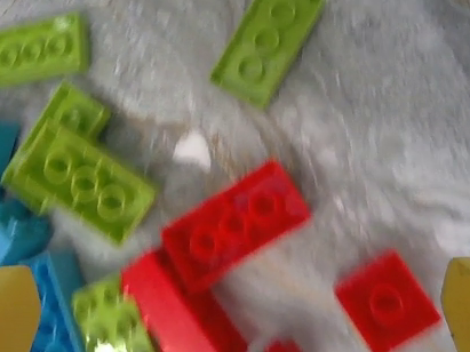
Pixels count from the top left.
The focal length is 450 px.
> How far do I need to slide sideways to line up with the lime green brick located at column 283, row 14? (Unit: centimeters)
right by 2.3 centimeters
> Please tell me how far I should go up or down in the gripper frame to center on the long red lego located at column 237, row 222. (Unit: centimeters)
down by 5.8 centimeters
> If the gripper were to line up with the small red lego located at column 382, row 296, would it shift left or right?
right
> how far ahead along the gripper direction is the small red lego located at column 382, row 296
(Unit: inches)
2.5 inches
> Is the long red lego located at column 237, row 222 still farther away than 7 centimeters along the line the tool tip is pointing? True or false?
true
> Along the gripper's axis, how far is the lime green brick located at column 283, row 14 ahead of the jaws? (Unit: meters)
0.152 meters
